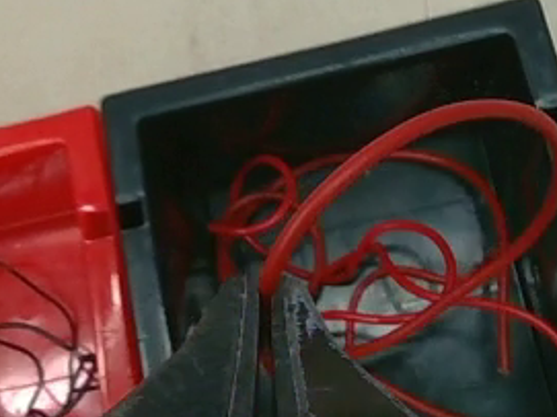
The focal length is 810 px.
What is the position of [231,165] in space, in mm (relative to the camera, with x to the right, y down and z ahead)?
(-15, -14, 259)

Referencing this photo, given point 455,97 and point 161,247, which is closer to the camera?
point 161,247

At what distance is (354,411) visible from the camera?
8.4 cm

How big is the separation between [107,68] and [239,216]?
0.272 ft

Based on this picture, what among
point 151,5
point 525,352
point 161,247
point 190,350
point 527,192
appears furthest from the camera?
point 151,5

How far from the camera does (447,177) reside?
276 mm

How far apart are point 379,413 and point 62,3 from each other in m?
0.270

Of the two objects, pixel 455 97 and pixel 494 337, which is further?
pixel 494 337

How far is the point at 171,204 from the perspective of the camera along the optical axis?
228 mm

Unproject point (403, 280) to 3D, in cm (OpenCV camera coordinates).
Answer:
(4.1, 2.4, 26.8)

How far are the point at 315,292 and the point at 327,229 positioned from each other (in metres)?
0.023

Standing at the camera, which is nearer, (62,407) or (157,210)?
(157,210)

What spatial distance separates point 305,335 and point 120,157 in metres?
0.117

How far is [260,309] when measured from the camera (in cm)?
12.6

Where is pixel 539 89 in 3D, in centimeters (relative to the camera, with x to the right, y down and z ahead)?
(6.5, -3.0, 20.2)

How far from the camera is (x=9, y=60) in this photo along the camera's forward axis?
1.029 ft

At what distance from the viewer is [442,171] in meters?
0.277

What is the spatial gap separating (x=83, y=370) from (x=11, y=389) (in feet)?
0.091

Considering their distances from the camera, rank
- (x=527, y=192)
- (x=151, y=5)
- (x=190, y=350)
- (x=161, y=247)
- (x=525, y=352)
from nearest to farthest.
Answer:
(x=190, y=350) < (x=161, y=247) < (x=527, y=192) < (x=525, y=352) < (x=151, y=5)

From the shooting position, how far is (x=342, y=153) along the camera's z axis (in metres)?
0.269

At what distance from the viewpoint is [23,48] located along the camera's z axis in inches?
12.35

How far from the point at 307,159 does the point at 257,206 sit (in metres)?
0.024

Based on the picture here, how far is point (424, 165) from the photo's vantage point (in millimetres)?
278
